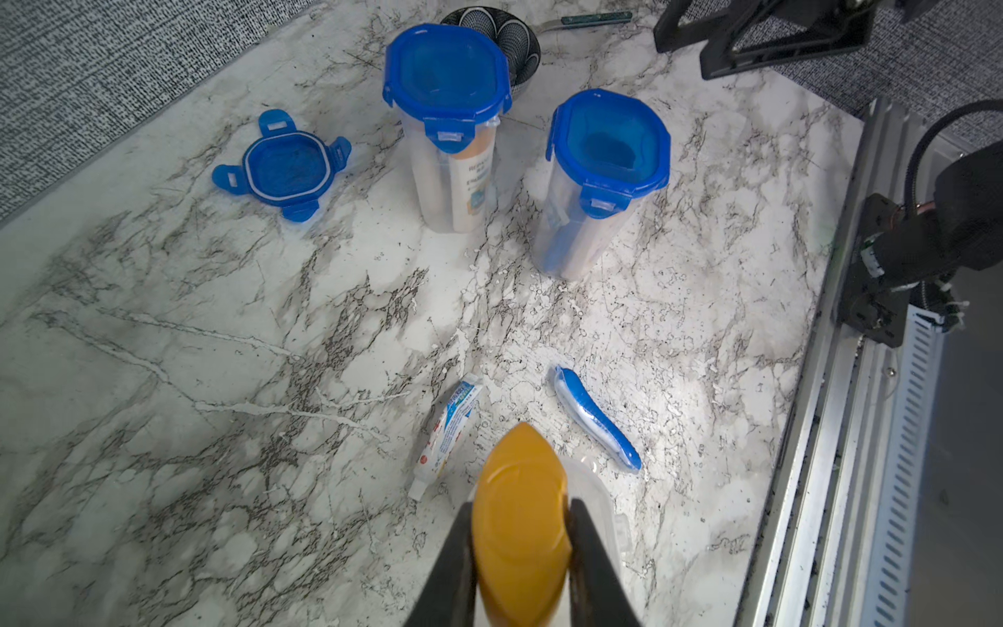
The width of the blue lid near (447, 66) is 3.3 in.
